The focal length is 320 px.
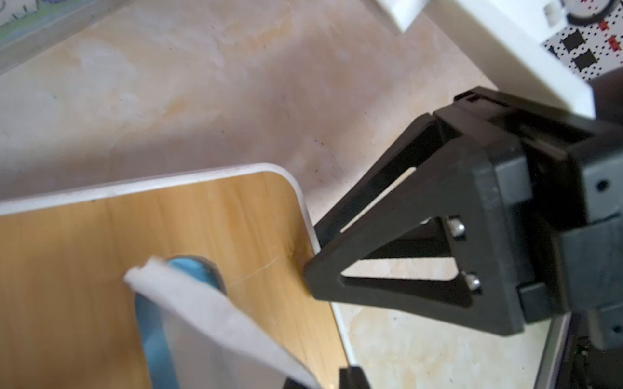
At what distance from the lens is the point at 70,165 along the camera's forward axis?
0.550 ft

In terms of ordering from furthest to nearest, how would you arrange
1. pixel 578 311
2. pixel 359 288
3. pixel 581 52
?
pixel 581 52, pixel 359 288, pixel 578 311

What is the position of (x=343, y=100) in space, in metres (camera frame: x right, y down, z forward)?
(0.028, -0.074, 0.277)

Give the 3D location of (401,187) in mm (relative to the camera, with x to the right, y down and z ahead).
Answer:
(32, -2, 112)

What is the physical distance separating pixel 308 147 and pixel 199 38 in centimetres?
10.1

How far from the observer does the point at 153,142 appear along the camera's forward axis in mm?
191

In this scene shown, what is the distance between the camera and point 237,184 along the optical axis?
139 millimetres

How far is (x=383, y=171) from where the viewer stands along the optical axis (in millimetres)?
151

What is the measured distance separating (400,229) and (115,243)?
0.316ft

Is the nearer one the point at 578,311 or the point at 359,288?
the point at 578,311

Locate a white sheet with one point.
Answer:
(215, 319)

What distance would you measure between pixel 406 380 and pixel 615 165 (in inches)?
7.86

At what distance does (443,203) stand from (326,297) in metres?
0.061

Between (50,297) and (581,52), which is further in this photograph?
(581,52)

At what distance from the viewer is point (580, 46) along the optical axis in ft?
1.468

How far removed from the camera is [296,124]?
24.6 cm

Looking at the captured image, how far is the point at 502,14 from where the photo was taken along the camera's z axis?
0.092 m

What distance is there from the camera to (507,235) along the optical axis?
0.094 meters
